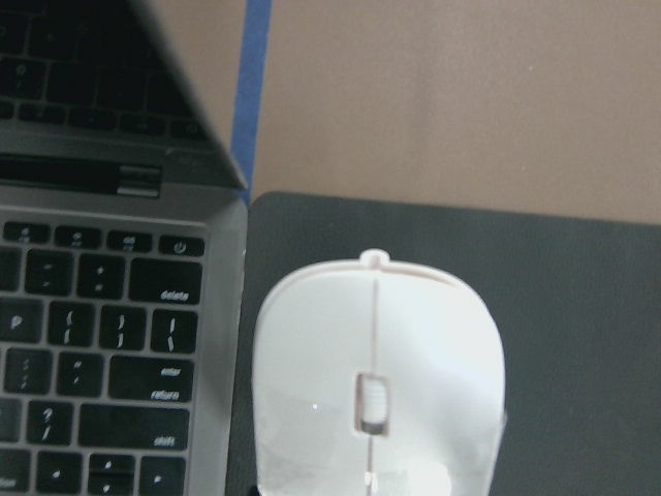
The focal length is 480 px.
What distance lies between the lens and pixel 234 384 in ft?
0.633

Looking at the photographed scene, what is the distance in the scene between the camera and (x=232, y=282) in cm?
18.8

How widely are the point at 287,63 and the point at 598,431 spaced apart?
0.658 ft

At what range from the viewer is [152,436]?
18.6 cm

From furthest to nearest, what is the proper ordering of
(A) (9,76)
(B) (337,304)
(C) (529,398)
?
(C) (529,398), (A) (9,76), (B) (337,304)

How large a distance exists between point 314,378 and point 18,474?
0.125 metres

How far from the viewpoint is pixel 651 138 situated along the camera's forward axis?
0.199 meters

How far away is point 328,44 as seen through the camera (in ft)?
0.624

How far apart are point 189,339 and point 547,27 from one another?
7.50 inches

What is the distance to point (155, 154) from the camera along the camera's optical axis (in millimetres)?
184

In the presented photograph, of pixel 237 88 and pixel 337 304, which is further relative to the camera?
pixel 237 88

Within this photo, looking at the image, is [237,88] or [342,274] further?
[237,88]

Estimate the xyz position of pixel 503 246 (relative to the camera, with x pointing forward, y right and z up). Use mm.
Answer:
(198, 71, 1)

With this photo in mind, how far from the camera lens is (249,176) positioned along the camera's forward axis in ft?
0.627

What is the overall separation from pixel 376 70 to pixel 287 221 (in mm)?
70

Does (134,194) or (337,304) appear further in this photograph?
(134,194)

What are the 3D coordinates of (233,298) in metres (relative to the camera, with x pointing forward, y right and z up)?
(0.188, -0.038, -0.019)

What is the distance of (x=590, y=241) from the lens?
20.0 centimetres

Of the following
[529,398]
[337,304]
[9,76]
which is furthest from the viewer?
[529,398]

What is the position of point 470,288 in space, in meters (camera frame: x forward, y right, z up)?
(0.197, 0.058, -0.016)

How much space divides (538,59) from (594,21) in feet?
0.093

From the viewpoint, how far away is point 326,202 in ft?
0.631

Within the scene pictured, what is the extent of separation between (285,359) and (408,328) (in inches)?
1.67
